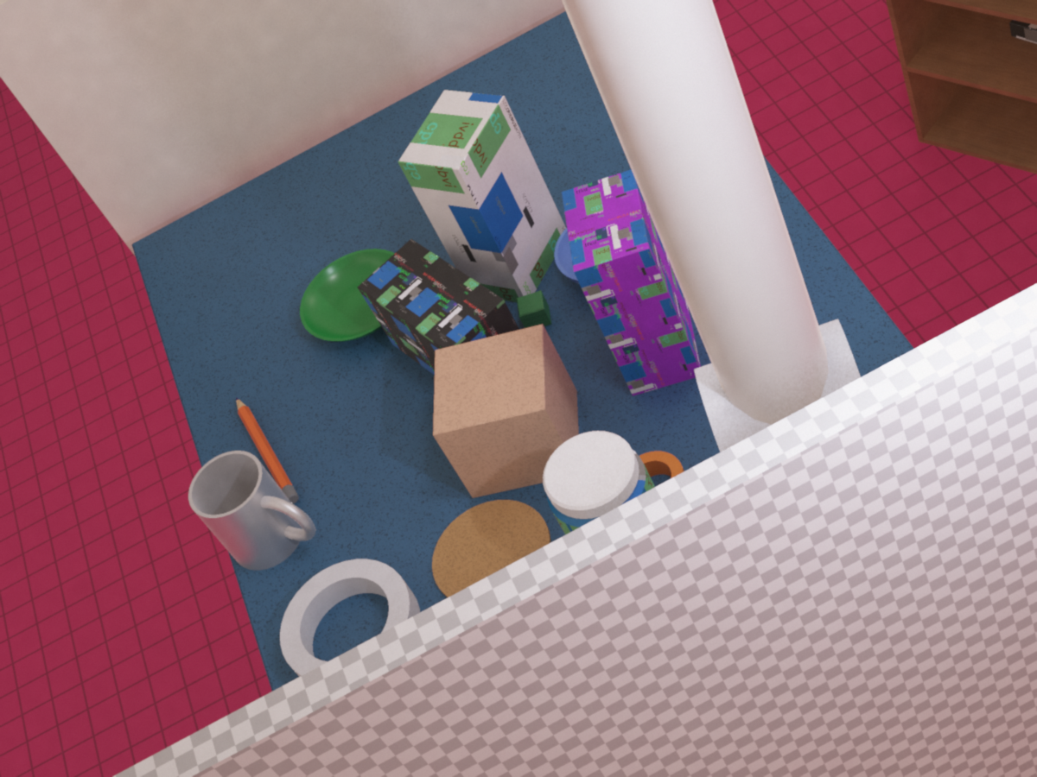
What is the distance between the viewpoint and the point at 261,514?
1422 millimetres

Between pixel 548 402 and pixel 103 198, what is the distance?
64.7 centimetres

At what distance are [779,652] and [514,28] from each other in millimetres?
1111

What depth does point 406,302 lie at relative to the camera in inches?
58.39

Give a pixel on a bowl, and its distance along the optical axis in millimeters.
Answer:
(340, 298), 1632 millimeters

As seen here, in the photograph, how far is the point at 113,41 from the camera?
5.478 feet

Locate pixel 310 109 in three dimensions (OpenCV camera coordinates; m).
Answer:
(-0.214, -0.287, 1.797)

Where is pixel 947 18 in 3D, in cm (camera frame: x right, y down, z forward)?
(63.6, -54.8, 259.0)

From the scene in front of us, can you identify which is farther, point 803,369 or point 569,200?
point 569,200

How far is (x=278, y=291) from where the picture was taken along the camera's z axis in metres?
1.674

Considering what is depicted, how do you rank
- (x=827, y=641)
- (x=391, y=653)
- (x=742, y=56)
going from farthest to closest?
(x=742, y=56) → (x=827, y=641) → (x=391, y=653)

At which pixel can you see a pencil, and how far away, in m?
(266, 451), 1.533 m

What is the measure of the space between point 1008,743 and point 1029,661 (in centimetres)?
7.6

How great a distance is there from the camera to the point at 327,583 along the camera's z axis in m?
1.401

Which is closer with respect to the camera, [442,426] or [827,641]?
[827,641]

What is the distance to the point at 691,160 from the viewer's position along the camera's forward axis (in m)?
0.931

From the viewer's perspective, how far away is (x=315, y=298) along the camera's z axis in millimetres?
1630

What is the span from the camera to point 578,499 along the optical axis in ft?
4.032

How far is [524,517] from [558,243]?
0.904 feet
